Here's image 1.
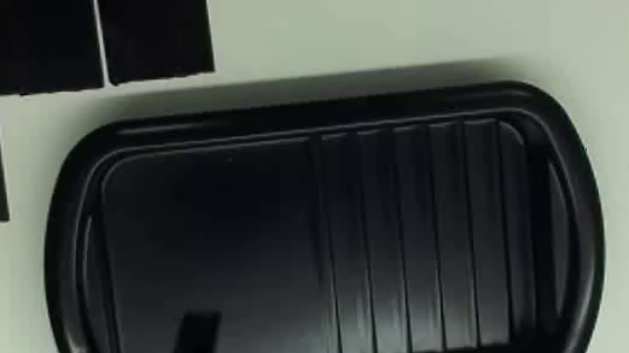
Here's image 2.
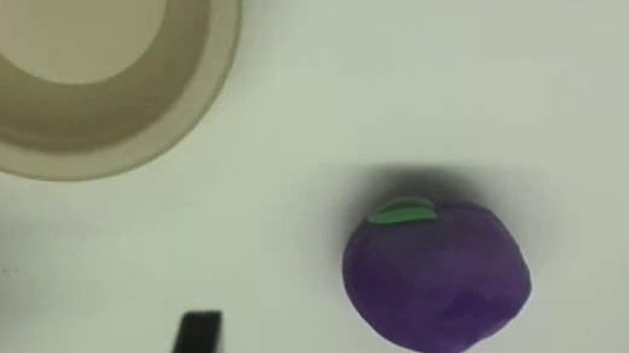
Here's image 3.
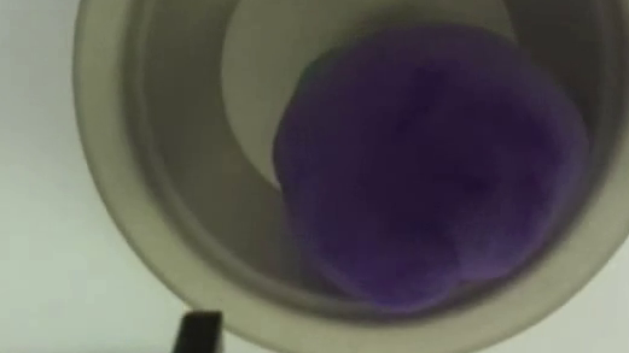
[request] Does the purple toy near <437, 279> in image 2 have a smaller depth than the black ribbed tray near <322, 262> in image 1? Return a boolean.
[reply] true
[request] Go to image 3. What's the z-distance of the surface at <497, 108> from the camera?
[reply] approx. 0.190 m
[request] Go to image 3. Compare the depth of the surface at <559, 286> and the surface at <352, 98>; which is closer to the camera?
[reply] the surface at <352, 98>
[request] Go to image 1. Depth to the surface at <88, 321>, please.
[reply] approx. 0.419 m
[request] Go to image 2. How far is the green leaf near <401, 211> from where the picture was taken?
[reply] approx. 0.400 m
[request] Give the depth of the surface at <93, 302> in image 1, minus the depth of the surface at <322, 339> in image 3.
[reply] 0.172 m
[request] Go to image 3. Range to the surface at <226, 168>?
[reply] approx. 0.267 m
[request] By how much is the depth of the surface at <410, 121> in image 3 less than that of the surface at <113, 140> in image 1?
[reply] 0.222 m
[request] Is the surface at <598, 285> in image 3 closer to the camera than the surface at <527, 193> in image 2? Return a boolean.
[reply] true
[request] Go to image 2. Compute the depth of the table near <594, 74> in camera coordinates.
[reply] approx. 0.413 m
